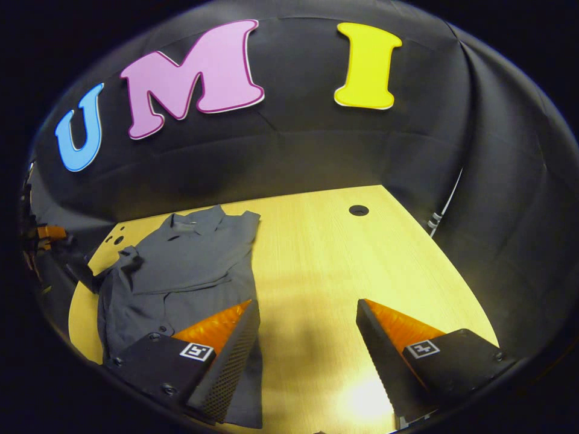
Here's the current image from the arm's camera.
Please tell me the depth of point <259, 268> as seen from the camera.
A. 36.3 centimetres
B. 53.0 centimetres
A.
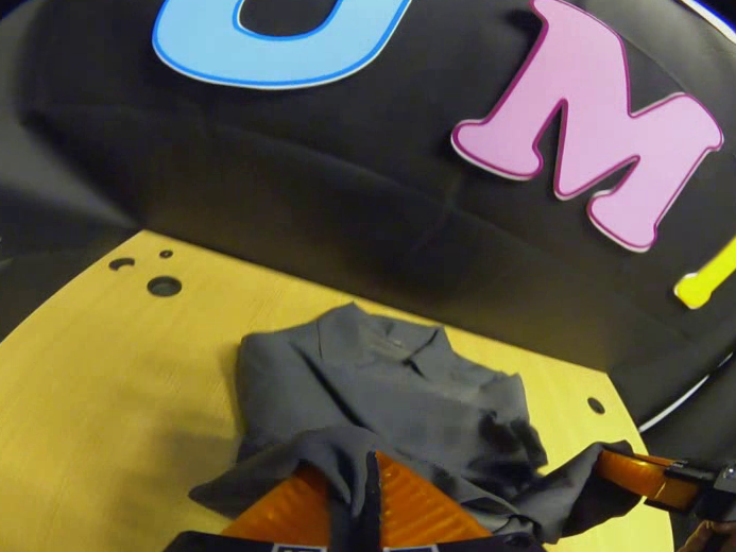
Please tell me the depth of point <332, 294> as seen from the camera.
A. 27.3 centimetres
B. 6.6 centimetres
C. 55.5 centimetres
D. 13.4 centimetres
C.
